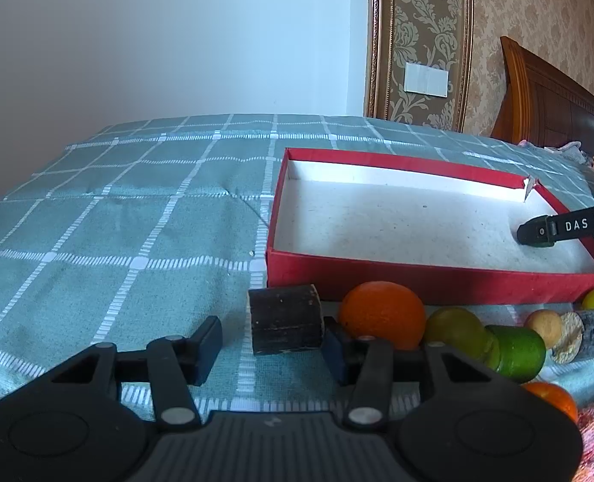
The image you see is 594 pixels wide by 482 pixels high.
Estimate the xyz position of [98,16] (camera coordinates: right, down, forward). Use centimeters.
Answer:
(-49.6, -59.2, 54.8)

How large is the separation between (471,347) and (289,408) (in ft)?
0.300

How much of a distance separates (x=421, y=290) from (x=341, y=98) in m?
0.836

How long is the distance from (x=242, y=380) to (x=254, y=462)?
10.2 cm

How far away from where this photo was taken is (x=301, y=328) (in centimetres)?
13.4

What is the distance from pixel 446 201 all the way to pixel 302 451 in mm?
319

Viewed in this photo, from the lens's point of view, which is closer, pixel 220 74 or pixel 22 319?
pixel 22 319

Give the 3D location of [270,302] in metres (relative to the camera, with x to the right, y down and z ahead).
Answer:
(-0.012, 0.027, 0.139)

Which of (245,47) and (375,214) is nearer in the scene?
(375,214)

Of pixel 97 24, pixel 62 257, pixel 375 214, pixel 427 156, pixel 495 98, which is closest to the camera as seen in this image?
pixel 62 257

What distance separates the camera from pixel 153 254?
0.223 m

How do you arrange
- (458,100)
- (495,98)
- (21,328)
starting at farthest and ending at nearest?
(495,98) > (458,100) > (21,328)

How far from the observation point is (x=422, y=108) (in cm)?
87.9

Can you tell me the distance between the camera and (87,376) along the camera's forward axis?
0.074m

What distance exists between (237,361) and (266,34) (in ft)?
2.769

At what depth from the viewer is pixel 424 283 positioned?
0.175 m

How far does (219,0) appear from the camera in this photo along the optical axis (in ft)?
2.084

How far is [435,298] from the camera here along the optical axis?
0.602 ft

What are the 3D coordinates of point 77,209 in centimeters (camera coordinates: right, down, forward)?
(-22.5, -3.4, 27.1)

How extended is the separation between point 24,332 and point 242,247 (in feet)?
0.559

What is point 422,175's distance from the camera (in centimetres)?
33.2

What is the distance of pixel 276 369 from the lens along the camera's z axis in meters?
0.150

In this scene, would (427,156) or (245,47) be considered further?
(245,47)
